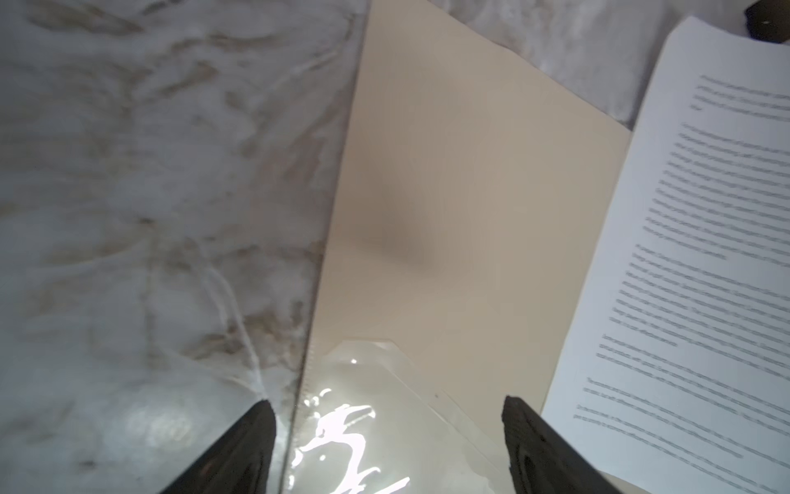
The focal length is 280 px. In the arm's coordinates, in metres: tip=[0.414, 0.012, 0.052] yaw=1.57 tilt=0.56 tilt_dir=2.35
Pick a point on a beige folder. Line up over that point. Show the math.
Beige folder: at (484, 160)
Spot straight below the gripper: (354, 368)
Gap right in the picture ≈ 0.071 m
Gap up in the picture ≈ 0.095 m
Picture right, in the arm's axes = (cos(yaw), sin(yaw)) = (cos(1.57), sin(1.57)) = (0.001, 1.000)
Picture up, in the arm's axes = (-sin(yaw), cos(yaw)) = (-1.000, 0.001)
Move = gap right * picture right + gap up * picture up = 0.071 * (0.001, 1.000) + 0.095 * (-1.000, 0.001) = (-0.095, 0.071) m
Goal = tip + move = (0.414, 0.012) + (-0.095, 0.071) = (0.319, 0.083) m
Distance to move = sqrt((-0.095)^2 + 0.071^2) = 0.119 m
Already lined up (within 0.02 m)? 0.119 >= 0.02, so no
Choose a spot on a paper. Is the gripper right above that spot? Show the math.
Paper: at (668, 402)
Spot straight below the gripper: (354, 368)
Gap right in the picture ≈ 0.262 m
Gap up in the picture ≈ -0.070 m
Picture right, in the arm's axes = (cos(yaw), sin(yaw)) = (cos(1.57), sin(1.57)) = (0.001, 1.000)
Picture up, in the arm's axes = (-sin(yaw), cos(yaw)) = (-1.000, 0.001)
Move = gap right * picture right + gap up * picture up = 0.262 * (0.001, 1.000) + (-0.070) * (-1.000, 0.001) = (0.070, 0.262) m
Goal = tip + move = (0.414, 0.012) + (0.070, 0.262) = (0.484, 0.274) m
Distance to move = sqrt(0.070^2 + 0.262^2) = 0.271 m
Lined up (within 0.02 m)? 0.271 >= 0.02, so no
